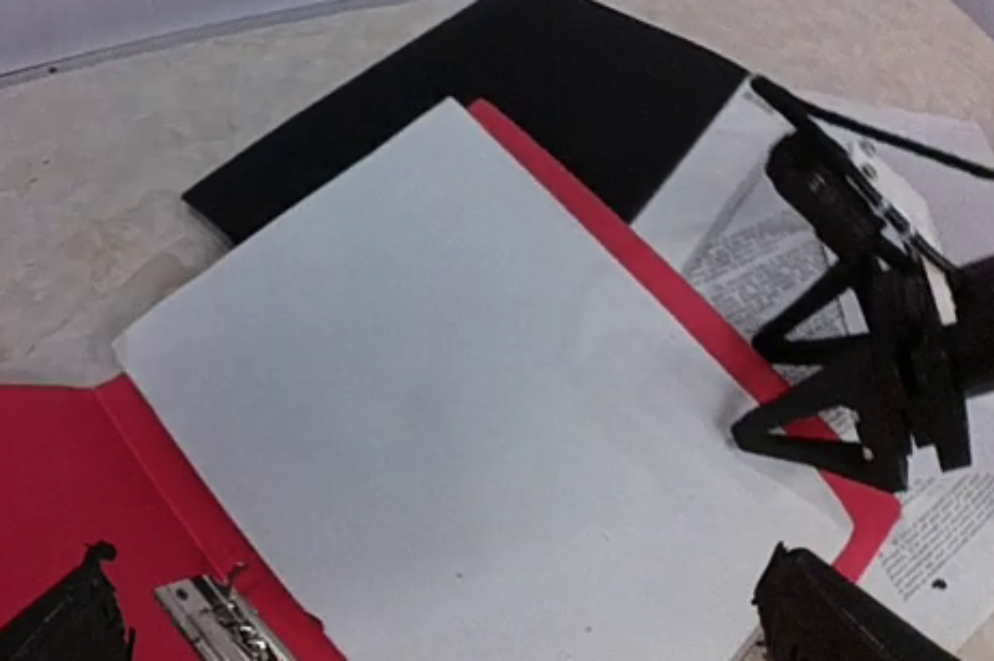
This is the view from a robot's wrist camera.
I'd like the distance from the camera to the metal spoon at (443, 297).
I don't see a metal spoon.
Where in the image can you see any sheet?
(473, 404)
